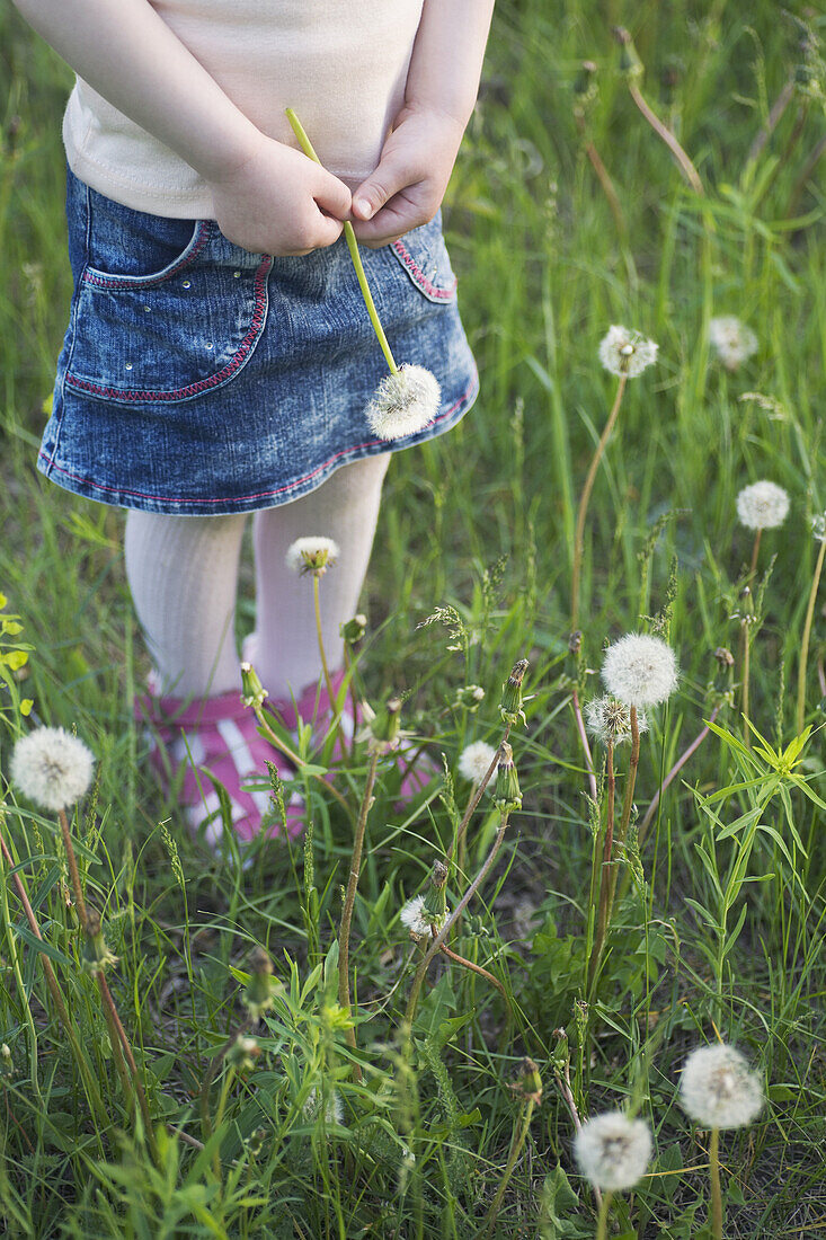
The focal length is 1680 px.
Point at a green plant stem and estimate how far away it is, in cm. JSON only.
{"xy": [352, 901], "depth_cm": 77.2}
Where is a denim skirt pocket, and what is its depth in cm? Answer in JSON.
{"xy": [161, 308], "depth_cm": 86.8}
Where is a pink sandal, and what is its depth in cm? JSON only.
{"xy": [222, 759], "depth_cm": 106.4}
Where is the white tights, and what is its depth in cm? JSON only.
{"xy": [284, 599], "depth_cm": 105.8}
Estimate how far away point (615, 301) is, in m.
1.36
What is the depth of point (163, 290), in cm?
86.6
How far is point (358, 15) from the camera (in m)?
0.84
